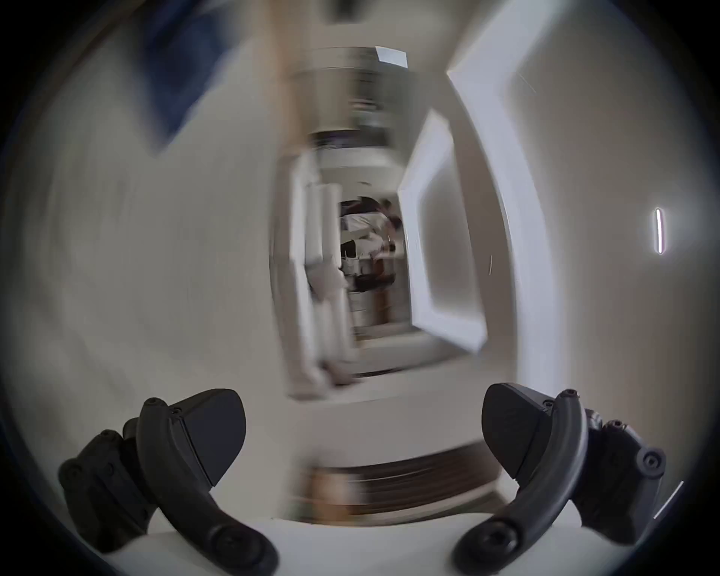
The distance between the camera and the surface at (461, 281) comes out to 11 feet.
Measured from the camera, the surface at (367, 300) is 20 feet away.
Between the surface at (320, 362) and the surface at (392, 409), the object deeper in the scene is the surface at (320, 362).
Looking through the camera, the surface at (386, 459) is about 6 feet away.
The surface at (354, 460) has a depth from the camera of 6 feet.
In camera coordinates, the surface at (312, 279) has a depth of 8 feet.
